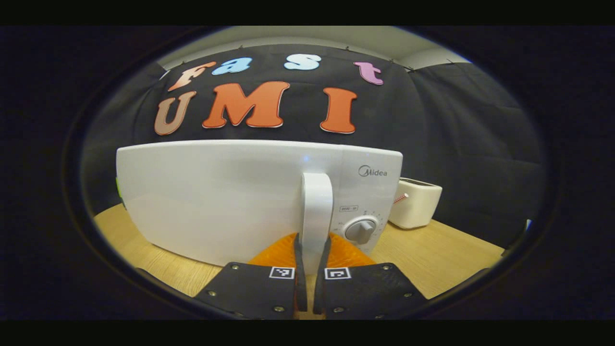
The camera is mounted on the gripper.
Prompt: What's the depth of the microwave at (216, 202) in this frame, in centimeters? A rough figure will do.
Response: 13 cm

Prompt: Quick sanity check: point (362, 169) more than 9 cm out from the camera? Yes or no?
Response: yes

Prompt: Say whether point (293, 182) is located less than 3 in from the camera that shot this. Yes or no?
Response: no

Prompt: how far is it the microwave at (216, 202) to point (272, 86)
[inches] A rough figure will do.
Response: 27 in

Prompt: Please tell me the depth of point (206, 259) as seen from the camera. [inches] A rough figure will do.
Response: 6 in

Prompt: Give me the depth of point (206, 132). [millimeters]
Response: 585 mm

